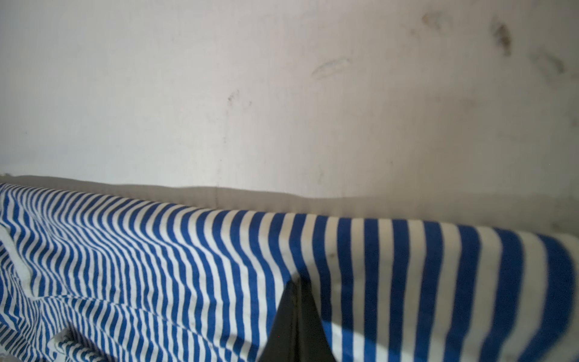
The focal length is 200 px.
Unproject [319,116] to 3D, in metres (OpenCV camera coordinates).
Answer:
(0.009, -0.022, 0.080)

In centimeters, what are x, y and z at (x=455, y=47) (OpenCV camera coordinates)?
(5.0, -3.8, 6.3)

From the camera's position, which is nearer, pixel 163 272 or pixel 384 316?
pixel 384 316

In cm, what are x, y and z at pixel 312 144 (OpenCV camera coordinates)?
(0.7, -1.2, 8.3)

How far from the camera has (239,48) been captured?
87 millimetres

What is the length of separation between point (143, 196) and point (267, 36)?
0.114m

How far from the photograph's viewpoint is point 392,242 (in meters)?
0.073

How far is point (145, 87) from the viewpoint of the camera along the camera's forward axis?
0.359 feet

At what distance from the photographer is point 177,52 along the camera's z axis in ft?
0.322

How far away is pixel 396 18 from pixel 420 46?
12 mm

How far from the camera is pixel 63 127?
0.142 metres

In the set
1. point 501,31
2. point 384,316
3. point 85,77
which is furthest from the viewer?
point 85,77

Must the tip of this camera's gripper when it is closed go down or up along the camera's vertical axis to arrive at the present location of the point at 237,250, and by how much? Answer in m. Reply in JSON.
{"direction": "up", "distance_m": 0.018}

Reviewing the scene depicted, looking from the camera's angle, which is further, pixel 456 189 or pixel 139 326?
pixel 139 326

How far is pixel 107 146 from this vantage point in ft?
0.424

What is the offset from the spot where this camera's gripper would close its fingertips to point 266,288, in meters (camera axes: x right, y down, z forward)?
(-0.013, -0.001, 0.002)

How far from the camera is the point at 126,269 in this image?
13.4cm

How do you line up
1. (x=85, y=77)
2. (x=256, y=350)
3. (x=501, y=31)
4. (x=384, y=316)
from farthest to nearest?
(x=85, y=77), (x=256, y=350), (x=384, y=316), (x=501, y=31)

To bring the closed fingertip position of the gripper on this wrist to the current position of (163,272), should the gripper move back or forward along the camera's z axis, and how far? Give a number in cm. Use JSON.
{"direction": "forward", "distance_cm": 2.6}

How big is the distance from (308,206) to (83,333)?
9.64 inches

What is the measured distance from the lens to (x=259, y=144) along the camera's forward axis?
0.092m

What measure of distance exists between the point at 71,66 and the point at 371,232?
0.198 meters

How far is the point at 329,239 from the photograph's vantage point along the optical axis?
79 millimetres

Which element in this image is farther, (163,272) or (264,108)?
(163,272)

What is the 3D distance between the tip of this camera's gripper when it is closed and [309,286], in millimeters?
15

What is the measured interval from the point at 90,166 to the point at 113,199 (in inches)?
1.45

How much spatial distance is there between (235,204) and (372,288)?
0.230ft
